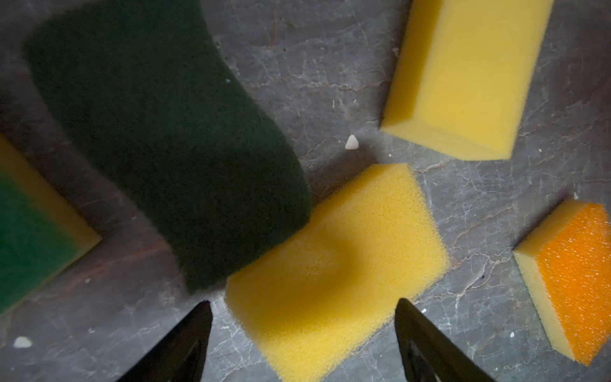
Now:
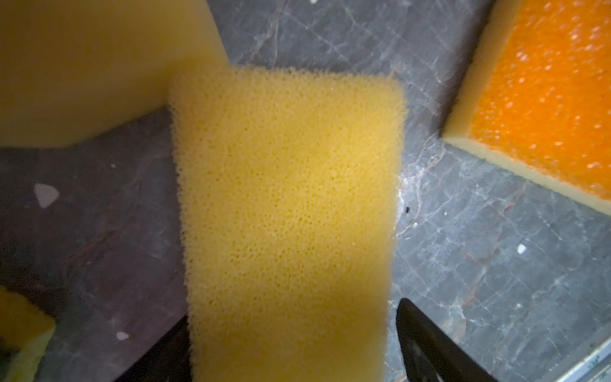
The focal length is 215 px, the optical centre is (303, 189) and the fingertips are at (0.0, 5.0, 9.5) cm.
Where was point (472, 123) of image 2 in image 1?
[538, 254]
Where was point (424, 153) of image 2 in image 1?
[502, 253]
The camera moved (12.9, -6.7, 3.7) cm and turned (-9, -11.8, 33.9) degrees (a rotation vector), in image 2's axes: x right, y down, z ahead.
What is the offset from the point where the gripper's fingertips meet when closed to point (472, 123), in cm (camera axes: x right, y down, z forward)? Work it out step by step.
Same point in image 1: (538, 254)
Lens distortion: small
With the camera's turn undone = (538, 254) rotated by (9, 11.8, -33.9) degrees = (655, 30)
Parallax in x = 655 - 472 = 183 px
Pixels from centre = 655 - 303 = 352 px
Depth = (focal length · move right - pixels from centre · move ahead) / parallax = (215 · 12.9 - 352 · 3.7) / 183 = (2773.5 - 1302.4) / 183 = 1471.1 / 183 = 8.0 cm
Right of the camera ≈ 6.3 cm
Down from the camera ≈ -2.3 cm
From the fingertips = (right, down, depth) - fingertips = (6.3, -2.3, 8.0) - (0.0, 5.0, 9.5) = (6.3, -7.3, -1.5) cm
If I closed now, would that point be between the fingertips? no
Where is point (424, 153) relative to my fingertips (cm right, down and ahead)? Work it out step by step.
Same point in image 1: (502, 253)
Lens distortion: small
With the camera's turn undone = (502, 253) rotated by (9, 11.8, -33.9) degrees = (599, 62)
Parallax in x = 599 - 424 = 175 px
Pixels from centre = 599 - 303 = 296 px
Depth = (focal length · move right - pixels from centre · move ahead) / parallax = (215 · 12.9 - 296 · 3.7) / 175 = (2773.5 - 1095.2) / 175 = 1678.3 / 175 = 9.6 cm
Right of the camera = (x - centre x) · depth / focal length = (424 - 303) · 9.6 / 215 = 5.4 cm
Down from the camera = (y - centre y) · depth / focal length = (153 - 189) · 9.6 / 215 = -1.6 cm
From the fingertips = (right, down, depth) - fingertips = (5.4, -1.6, 9.6) - (0.0, 5.0, 9.5) = (5.4, -6.6, 0.1) cm
If I closed now, would that point be between the fingertips? no
